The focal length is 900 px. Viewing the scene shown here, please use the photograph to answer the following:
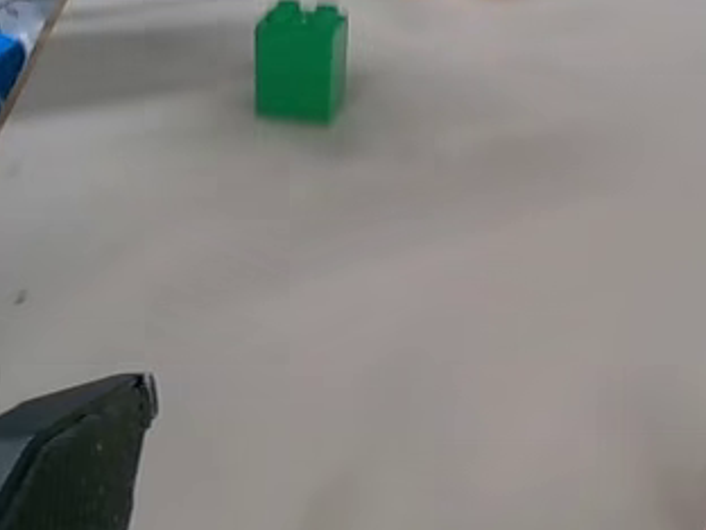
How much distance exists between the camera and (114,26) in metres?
0.491

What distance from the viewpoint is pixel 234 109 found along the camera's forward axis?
1.334ft

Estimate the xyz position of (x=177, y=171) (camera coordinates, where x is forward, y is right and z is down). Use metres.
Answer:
(0.354, -0.067, -0.036)

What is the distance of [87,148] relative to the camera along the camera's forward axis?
0.367 meters

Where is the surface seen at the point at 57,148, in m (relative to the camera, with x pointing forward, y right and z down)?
(0.364, -0.115, -0.045)

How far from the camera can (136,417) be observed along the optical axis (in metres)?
0.099

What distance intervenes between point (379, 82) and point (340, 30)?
2.82 inches

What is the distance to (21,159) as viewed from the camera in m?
0.350

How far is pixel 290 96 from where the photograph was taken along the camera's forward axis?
0.372 m

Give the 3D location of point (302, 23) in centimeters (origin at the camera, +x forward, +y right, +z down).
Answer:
(35.4, -1.9, -9.3)

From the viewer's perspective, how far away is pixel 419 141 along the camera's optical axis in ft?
1.258

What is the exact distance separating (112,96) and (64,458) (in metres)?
0.355

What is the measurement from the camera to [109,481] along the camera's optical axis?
0.089 meters

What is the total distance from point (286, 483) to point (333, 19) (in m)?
0.213

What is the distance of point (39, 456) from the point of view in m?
0.075
